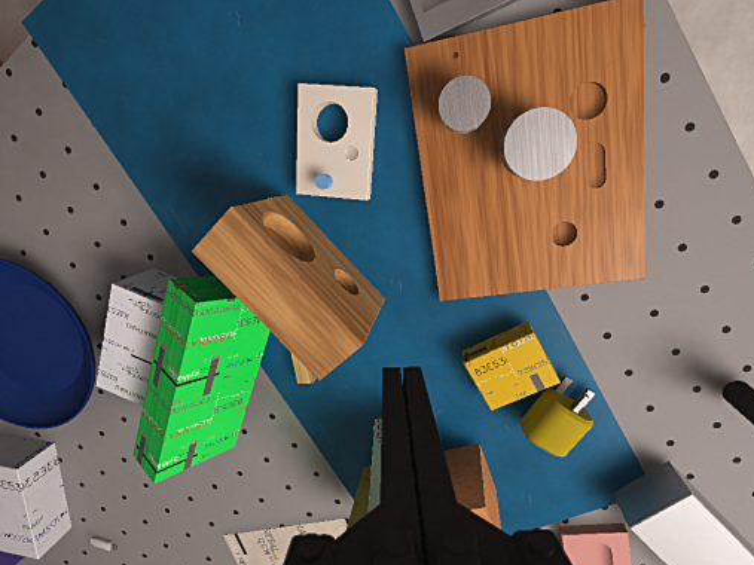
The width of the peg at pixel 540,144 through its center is 4.6 centimetres.
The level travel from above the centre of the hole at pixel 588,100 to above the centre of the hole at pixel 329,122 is 18.6 centimetres.
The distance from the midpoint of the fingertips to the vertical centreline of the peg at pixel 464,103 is 10.3 centimetres.
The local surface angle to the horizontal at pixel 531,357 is 0 degrees.
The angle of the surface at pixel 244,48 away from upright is 90 degrees.
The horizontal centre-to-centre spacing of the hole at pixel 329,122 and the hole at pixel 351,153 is 2.8 centimetres.
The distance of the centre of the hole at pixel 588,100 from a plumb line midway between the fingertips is 14.8 centimetres.
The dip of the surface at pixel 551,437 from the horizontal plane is 2 degrees.
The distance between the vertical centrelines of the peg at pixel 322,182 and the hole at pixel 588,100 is 19.8 centimetres.
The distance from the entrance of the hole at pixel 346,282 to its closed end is 1.0 centimetres.
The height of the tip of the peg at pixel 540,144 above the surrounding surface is 3.3 centimetres.
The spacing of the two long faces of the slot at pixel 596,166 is 1.3 centimetres.
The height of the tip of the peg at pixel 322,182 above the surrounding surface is 1.1 centimetres.
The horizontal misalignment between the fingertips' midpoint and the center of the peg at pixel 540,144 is 10.2 centimetres.
